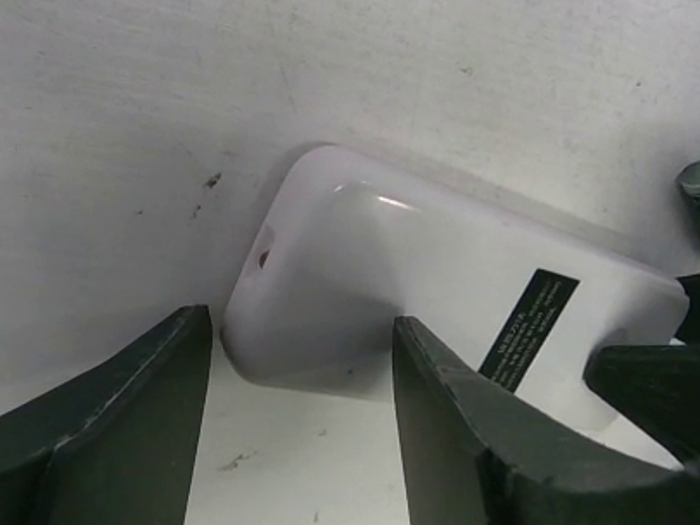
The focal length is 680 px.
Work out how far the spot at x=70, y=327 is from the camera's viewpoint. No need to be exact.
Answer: 5 inches.
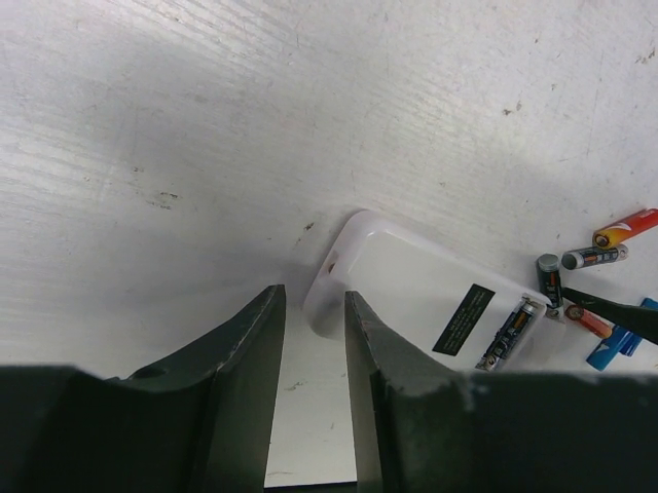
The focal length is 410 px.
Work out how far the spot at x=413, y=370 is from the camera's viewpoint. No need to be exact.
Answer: 3 inches.
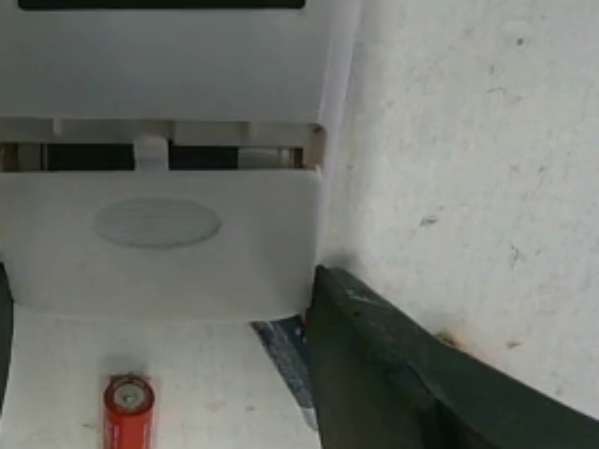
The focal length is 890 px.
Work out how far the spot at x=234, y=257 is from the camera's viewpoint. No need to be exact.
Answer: 5 inches.
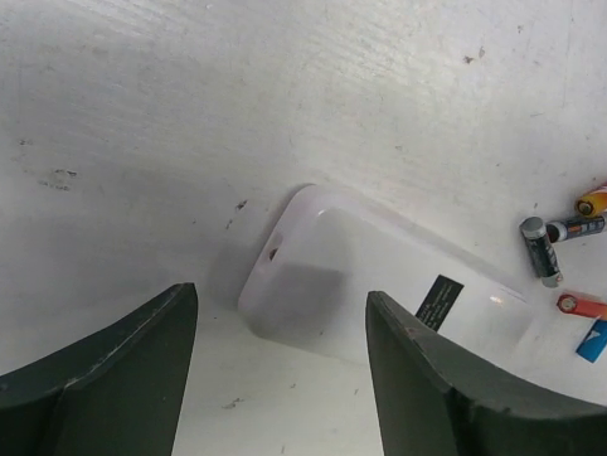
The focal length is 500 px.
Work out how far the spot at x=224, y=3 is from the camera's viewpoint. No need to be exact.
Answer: 5 inches.
